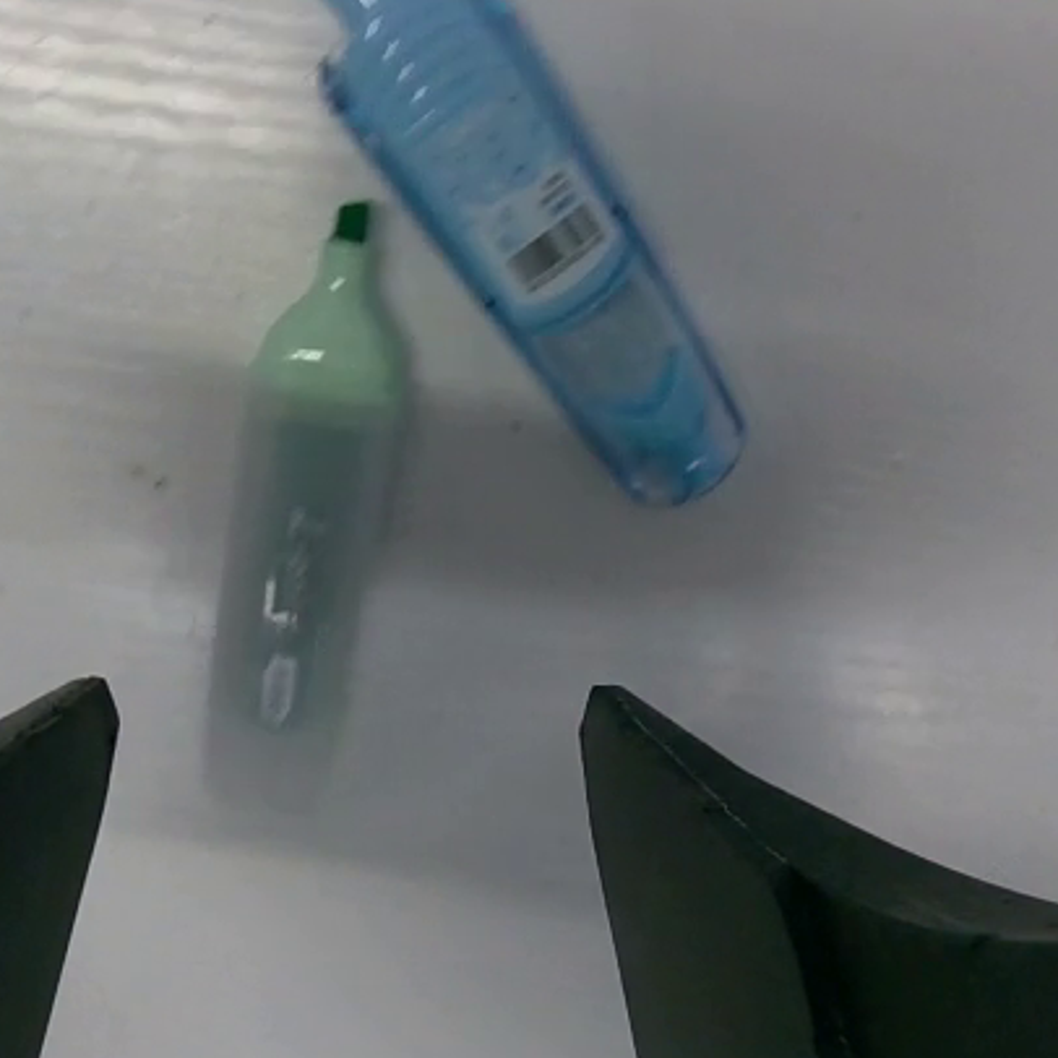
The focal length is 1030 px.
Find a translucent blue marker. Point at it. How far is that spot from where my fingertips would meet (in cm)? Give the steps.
Where the fingertips would meet: pixel (342, 710), depth ≈ 14.9 cm
Translucent blue marker: pixel (444, 89), depth ≈ 13.5 cm
Forward = object depth − fingertip depth = 13.5 − 14.9 = -1.4 cm
Right of the fingertips ≈ 1.4 cm
Down from the fingertips ≈ -8.4 cm
Total distance = √(forward² + right² + down²) = √((-1.4)² + 1.4² + (-8.4)²) = 8.6 cm
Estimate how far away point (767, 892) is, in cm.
7.9
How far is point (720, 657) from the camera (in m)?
0.18
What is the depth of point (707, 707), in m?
0.18
